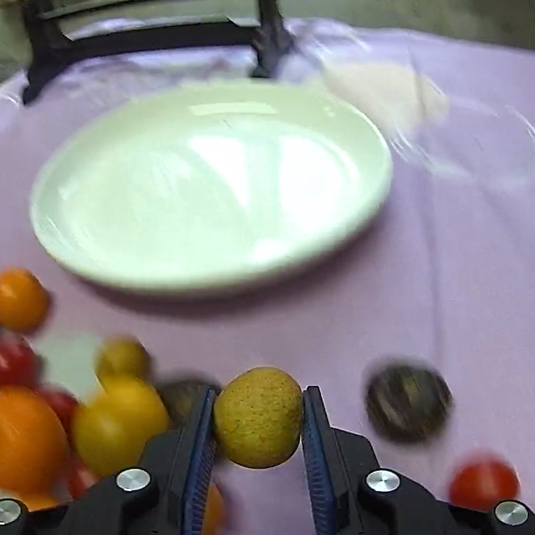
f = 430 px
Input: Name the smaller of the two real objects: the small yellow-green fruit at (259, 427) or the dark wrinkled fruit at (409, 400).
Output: The small yellow-green fruit
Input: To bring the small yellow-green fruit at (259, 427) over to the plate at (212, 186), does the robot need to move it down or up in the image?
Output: Up
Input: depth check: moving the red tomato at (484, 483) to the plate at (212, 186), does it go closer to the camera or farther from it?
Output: Farther
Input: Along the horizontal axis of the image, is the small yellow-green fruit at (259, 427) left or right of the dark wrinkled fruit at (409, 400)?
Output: Left
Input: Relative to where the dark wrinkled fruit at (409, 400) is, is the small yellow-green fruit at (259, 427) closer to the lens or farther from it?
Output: Closer
